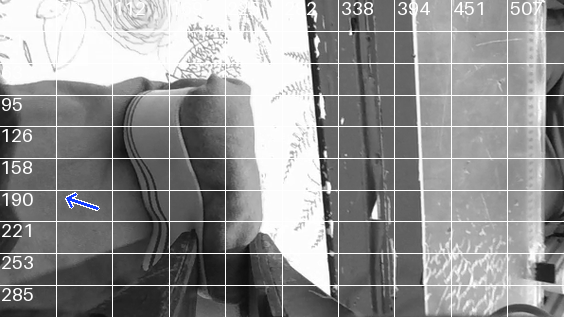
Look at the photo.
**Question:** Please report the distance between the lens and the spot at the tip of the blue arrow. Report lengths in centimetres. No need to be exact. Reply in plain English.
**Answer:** It's roughly 14 cm from the lens.

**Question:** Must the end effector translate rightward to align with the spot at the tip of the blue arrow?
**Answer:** No

